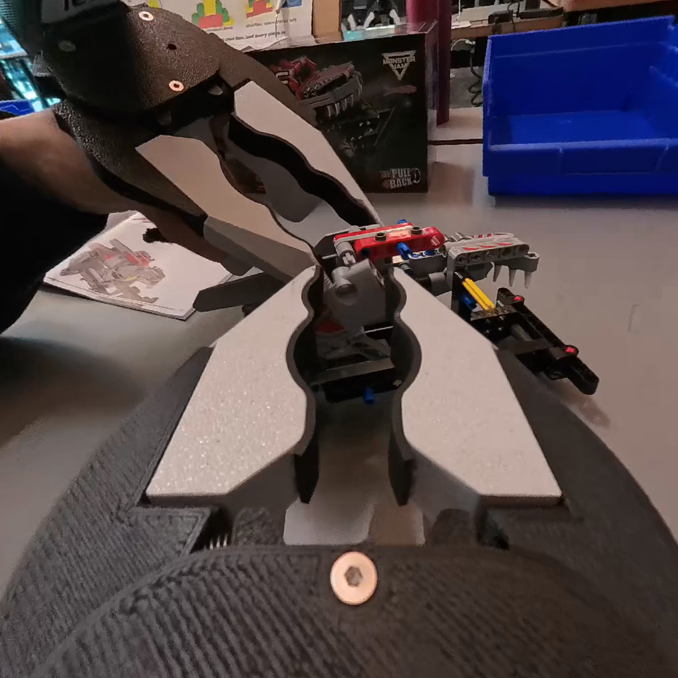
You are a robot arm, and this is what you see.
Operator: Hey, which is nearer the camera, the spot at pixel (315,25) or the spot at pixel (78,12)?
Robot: spot at pixel (78,12)
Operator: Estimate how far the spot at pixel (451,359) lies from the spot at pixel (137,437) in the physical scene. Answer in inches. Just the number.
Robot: 2.6
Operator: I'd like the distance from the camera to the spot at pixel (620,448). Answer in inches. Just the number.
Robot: 7.1
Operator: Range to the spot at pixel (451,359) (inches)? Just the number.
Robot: 3.5
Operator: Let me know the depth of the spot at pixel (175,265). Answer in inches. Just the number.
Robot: 14.1
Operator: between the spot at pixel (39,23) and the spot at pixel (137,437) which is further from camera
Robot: spot at pixel (39,23)
